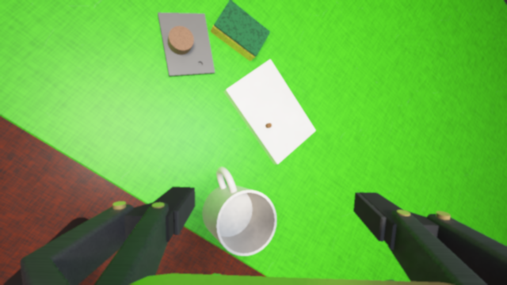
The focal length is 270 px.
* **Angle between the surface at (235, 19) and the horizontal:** 0 degrees
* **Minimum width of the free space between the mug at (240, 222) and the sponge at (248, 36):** 198 mm
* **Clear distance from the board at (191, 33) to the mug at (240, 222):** 157 mm
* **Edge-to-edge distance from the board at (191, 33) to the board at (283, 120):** 33 mm
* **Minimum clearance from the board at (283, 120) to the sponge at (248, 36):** 17 mm
